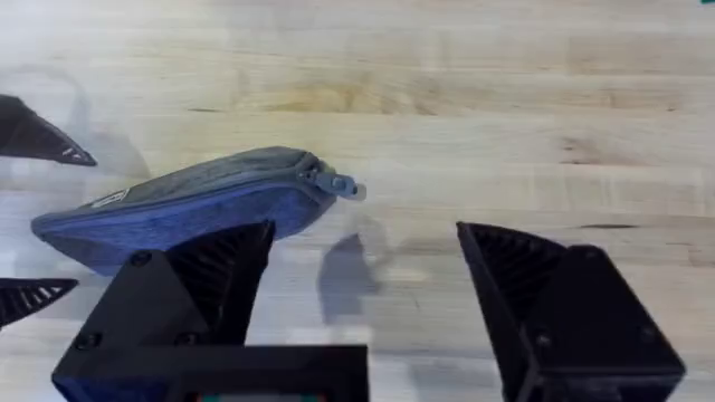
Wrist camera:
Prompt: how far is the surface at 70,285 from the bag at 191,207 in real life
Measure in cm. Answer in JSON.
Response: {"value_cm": 11.8}

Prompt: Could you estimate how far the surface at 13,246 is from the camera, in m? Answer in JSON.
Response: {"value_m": 0.404}

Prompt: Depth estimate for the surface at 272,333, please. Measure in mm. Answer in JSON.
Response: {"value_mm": 376}

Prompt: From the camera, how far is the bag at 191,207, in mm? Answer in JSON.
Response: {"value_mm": 306}

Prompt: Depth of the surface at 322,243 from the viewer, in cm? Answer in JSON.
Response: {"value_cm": 38.9}

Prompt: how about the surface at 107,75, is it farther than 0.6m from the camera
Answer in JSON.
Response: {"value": false}

